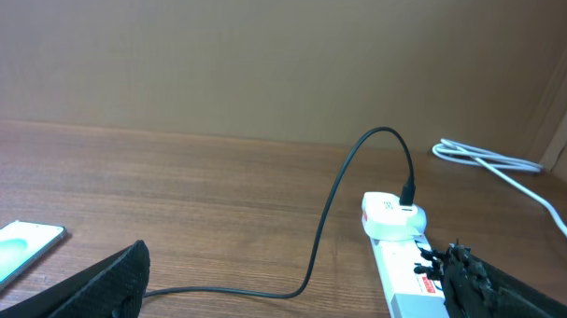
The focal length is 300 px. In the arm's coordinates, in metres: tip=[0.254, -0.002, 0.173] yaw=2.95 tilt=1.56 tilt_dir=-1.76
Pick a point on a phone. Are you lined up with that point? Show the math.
Phone: at (28, 238)
Spot straight below the gripper: below the picture
Gap right in the picture ≈ -0.272 m
Gap up in the picture ≈ 0.175 m
Picture right, in the arm's axes = (cos(yaw), sin(yaw)) = (cos(2.95), sin(2.95)) = (-0.982, 0.190)
Picture up, in the arm's axes = (-sin(yaw), cos(yaw)) = (-0.190, -0.982)
Move = gap right × picture right + gap up × picture up = -0.272 × (-0.982, 0.190) + 0.175 × (-0.190, -0.982) = (0.234, -0.224) m
New position = tip + move = (0.254, -0.002) + (0.234, -0.224) = (0.488, -0.226) m
Length of the move = √(0.234² + (-0.224)²) = 0.324 m
Lined up (within 0.02 m)? 0.324 ≥ 0.02, so no
